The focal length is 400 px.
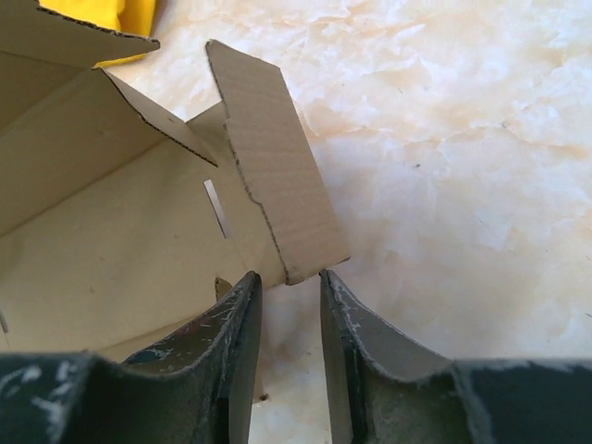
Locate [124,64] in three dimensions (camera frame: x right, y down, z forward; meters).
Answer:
(-0.154, -0.142, 0.361)

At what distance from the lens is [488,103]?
20.7 cm

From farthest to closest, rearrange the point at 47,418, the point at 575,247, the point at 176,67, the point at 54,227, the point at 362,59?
the point at 176,67 → the point at 362,59 → the point at 54,227 → the point at 575,247 → the point at 47,418

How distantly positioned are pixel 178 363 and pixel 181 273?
140mm

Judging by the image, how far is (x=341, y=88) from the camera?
9.84 inches

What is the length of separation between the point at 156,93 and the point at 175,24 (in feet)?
0.26

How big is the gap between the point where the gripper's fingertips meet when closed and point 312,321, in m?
0.06

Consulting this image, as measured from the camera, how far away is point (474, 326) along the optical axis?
167mm

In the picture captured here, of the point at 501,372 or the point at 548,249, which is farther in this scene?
the point at 548,249

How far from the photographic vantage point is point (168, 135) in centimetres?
16.9

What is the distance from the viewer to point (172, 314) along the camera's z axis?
0.21 meters

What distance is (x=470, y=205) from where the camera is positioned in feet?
0.62

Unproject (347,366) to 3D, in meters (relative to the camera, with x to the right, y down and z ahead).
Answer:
(0.009, 0.027, 0.073)

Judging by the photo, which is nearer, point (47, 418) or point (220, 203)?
point (47, 418)

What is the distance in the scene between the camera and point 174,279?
205 millimetres

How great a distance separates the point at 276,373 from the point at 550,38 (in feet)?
0.74

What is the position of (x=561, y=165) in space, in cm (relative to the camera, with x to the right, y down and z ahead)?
(12.2, -2.6, 18.0)

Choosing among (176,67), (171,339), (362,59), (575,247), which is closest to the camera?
(171,339)

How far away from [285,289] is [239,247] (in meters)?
0.04

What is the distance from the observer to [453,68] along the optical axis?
22.4cm

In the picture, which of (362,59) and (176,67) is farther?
(176,67)

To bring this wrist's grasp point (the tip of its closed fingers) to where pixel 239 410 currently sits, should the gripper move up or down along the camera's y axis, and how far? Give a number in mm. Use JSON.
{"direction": "down", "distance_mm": 20}

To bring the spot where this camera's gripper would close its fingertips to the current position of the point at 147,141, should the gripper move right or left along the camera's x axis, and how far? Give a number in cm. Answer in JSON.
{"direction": "left", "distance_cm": 7.1}

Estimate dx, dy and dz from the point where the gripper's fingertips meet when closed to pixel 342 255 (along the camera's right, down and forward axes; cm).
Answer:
(2.2, -0.7, 2.6)

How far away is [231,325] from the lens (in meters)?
0.09

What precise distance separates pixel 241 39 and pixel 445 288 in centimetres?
24.2

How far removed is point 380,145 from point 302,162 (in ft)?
0.23
